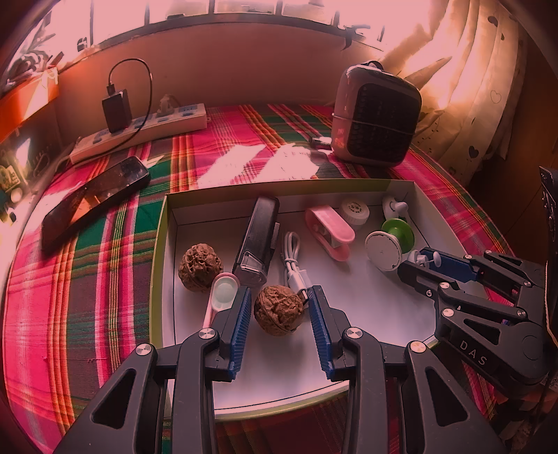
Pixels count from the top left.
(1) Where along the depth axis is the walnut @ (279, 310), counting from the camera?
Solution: Around 10.6 centimetres
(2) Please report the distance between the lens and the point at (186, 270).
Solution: Around 11.8 centimetres
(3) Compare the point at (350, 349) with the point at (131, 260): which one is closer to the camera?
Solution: The point at (350, 349)
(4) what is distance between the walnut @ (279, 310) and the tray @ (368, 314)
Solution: Around 7.1 centimetres
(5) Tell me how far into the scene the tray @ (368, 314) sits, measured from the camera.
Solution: Around 13.5 centimetres
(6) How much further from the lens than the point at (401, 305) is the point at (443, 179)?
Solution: Around 15.4 centimetres
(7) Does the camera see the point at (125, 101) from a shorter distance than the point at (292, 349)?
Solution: Nope
